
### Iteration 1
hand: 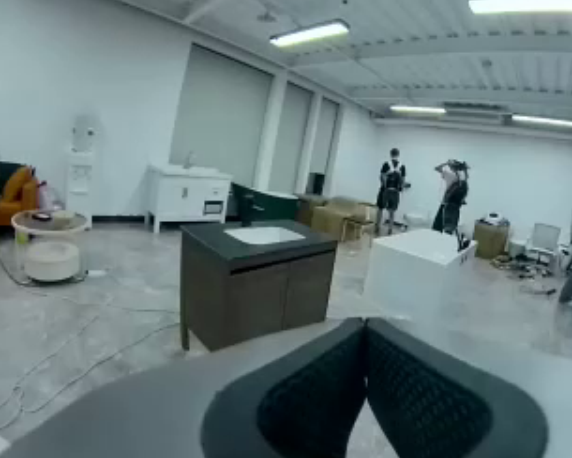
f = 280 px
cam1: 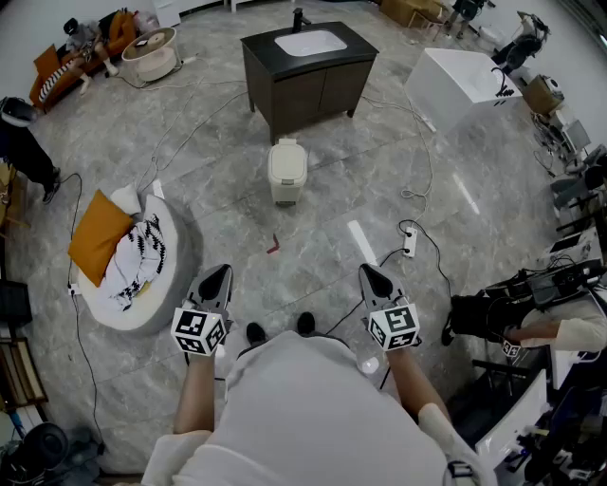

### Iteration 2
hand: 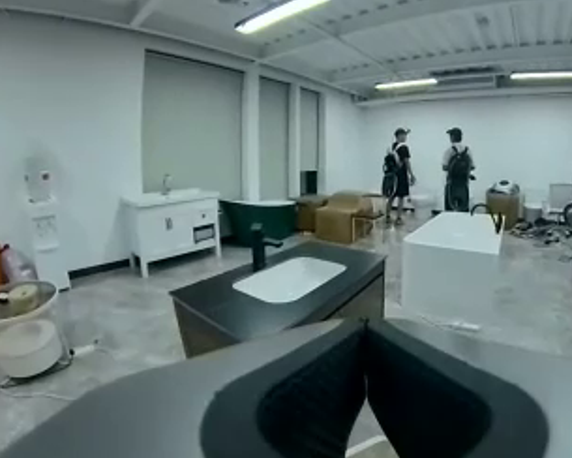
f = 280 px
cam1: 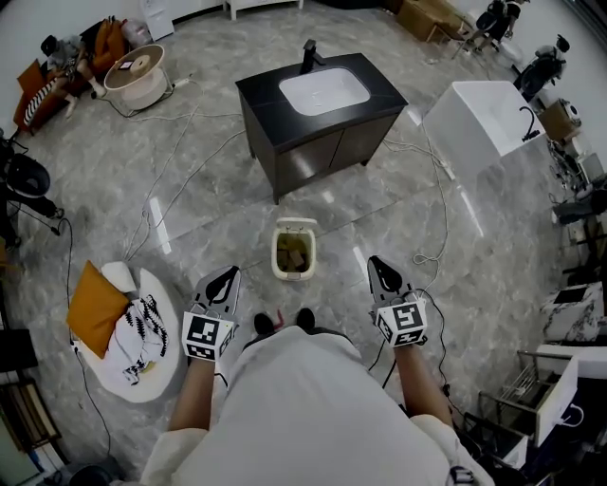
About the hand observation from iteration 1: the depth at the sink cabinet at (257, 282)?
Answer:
The sink cabinet at (257, 282) sits about 139 cm away.
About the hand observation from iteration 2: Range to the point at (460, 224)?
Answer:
Around 241 cm.
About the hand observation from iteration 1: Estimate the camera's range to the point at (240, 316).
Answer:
I'd estimate 138 cm.
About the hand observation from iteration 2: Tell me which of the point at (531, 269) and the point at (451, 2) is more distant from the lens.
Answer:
The farther one is the point at (531, 269).
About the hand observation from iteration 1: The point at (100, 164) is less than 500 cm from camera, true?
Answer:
yes
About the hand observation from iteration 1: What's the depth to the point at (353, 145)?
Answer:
Close to 643 cm.
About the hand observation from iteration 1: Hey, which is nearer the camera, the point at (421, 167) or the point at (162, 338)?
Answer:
The point at (162, 338) is in front.
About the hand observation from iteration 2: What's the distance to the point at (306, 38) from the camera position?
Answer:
323 cm, roughly.
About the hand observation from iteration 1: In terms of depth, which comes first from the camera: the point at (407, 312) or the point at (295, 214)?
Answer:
The point at (407, 312) is the nearer one.
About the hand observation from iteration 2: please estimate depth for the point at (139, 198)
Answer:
318 cm, roughly.
